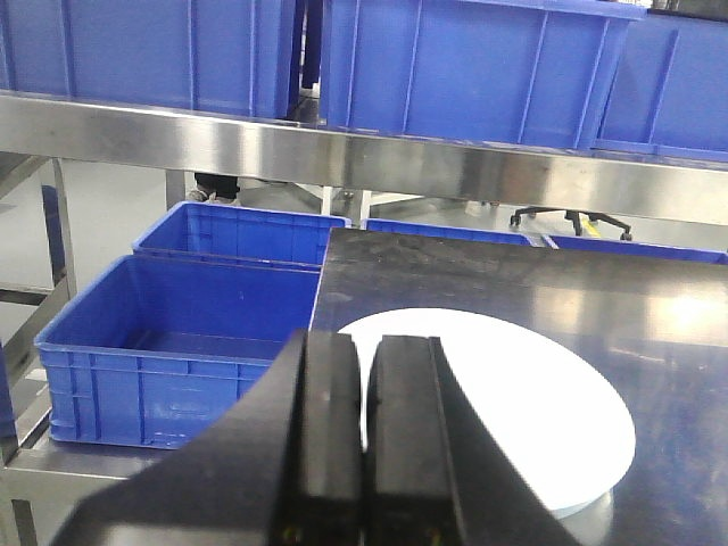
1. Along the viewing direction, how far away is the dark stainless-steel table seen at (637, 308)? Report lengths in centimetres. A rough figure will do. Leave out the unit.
52
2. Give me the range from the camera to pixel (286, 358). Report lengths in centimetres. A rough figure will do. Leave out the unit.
10
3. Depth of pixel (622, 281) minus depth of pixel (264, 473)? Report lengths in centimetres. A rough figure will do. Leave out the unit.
50
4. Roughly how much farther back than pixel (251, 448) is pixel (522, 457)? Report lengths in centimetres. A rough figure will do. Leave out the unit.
24
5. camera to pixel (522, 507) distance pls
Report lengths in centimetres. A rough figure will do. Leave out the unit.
7
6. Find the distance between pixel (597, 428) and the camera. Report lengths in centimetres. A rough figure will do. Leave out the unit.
33
